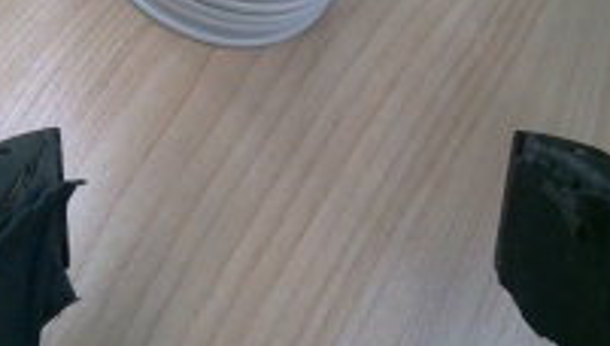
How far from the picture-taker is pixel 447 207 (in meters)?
0.185

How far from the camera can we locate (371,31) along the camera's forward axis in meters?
0.201

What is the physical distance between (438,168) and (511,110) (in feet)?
0.118

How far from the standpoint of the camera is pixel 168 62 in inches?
6.73

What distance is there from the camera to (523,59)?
0.718 ft

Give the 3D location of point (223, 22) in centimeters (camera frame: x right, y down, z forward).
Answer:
(-2.2, -3.9, 16.9)

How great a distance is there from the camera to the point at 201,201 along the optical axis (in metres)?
0.159

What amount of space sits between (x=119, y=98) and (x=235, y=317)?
0.061 meters

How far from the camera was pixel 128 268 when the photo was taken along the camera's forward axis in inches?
5.75

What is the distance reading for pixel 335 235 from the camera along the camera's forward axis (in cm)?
16.9

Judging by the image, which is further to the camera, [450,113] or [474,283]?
[450,113]

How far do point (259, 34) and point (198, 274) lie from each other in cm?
6.7

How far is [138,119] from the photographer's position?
161 mm

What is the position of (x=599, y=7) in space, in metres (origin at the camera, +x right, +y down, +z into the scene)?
(0.101, -0.058, 0.243)

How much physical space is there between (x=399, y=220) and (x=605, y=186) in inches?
3.87

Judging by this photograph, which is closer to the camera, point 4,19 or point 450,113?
point 4,19

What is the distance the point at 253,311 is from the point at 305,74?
0.069 m

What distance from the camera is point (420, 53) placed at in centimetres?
20.4

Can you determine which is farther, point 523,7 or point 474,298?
point 523,7

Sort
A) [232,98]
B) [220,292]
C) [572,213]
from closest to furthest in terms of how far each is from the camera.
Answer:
1. [572,213]
2. [220,292]
3. [232,98]

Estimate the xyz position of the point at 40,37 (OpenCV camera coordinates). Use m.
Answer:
(-0.067, -0.035, 0.160)

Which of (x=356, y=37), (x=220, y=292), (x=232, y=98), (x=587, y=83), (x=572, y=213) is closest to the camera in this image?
(x=572, y=213)

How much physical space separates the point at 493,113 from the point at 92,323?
0.131 m
